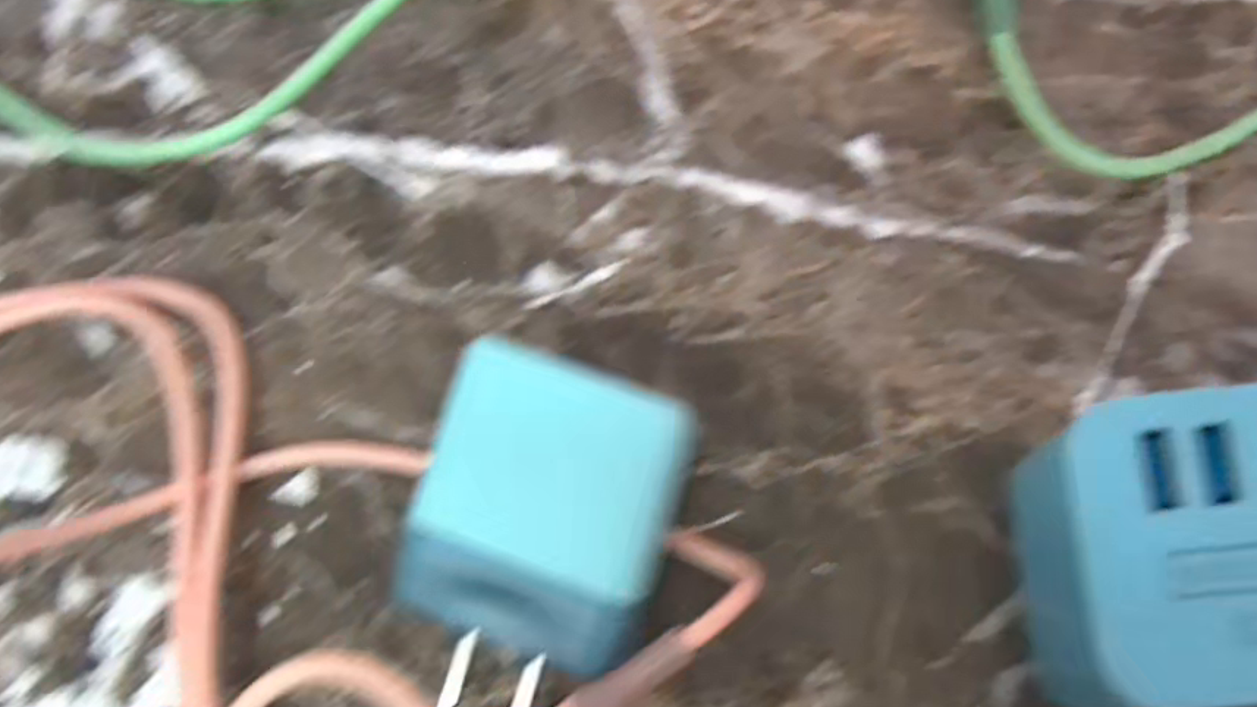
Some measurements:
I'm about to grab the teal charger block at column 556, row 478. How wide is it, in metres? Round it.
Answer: approx. 0.04 metres
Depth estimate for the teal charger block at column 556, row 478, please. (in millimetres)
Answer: approx. 164 millimetres
